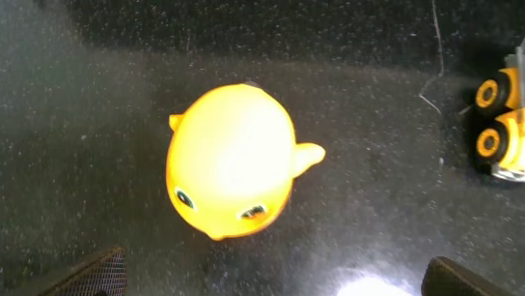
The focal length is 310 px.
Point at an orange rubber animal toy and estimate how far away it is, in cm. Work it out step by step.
Pixel: (237, 158)
Endpoints: (178, 211), (283, 108)
Apparent span = √((283 - 178)² + (211 - 108)²) = 147 px
True span ≈ 6.4 cm
Depth = focal length × true span / apparent span = 310 × 6.4 / 147 = 13.5 cm
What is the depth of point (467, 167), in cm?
26.3
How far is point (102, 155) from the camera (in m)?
0.258
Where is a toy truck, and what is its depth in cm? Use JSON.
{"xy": [524, 100], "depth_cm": 22.8}
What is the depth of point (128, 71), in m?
0.274
